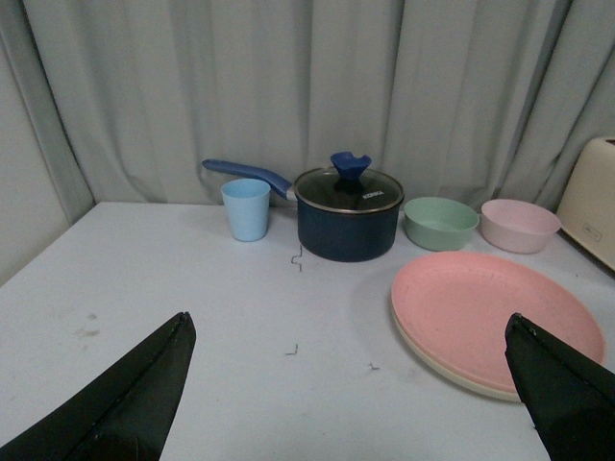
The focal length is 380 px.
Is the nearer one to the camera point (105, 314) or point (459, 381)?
point (459, 381)

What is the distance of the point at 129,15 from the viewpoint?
1.740 ft

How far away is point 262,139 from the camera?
638mm

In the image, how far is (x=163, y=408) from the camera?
85mm

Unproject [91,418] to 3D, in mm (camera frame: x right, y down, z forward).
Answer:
(-37, 31, 64)

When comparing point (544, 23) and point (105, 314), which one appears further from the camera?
point (544, 23)

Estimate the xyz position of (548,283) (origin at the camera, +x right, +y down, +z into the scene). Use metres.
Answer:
(0.308, 0.061, 0.486)

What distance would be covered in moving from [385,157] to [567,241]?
33.9 cm

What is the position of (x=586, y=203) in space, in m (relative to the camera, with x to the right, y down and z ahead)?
(0.444, -0.053, 0.604)

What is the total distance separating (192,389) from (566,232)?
654mm

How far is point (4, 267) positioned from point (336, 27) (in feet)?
1.90

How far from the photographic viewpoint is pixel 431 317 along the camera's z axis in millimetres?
461

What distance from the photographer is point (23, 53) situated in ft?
1.78

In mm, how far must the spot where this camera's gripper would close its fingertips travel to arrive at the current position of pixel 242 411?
306

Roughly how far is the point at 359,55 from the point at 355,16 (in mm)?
50

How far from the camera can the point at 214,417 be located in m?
0.36

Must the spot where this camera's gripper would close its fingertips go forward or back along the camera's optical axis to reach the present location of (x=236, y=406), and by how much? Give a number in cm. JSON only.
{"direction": "forward", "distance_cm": 26.5}

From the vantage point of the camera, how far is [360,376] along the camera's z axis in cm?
39.8

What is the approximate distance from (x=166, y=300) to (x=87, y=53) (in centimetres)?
38.5

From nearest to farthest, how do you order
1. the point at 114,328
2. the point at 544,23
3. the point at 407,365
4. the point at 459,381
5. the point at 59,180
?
the point at 459,381 < the point at 407,365 < the point at 114,328 < the point at 544,23 < the point at 59,180

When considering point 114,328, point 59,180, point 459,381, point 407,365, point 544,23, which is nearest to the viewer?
point 459,381

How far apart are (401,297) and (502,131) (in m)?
0.35

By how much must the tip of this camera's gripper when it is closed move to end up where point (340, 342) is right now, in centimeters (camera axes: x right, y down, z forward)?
(2.9, 10.0, 33.7)

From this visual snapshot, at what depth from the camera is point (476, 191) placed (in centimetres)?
69.5

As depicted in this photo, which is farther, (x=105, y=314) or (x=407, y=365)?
(x=105, y=314)

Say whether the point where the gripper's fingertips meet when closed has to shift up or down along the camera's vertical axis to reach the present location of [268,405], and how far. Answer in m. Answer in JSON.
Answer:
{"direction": "down", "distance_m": 0.142}

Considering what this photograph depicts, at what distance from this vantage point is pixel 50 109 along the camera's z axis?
0.60 m
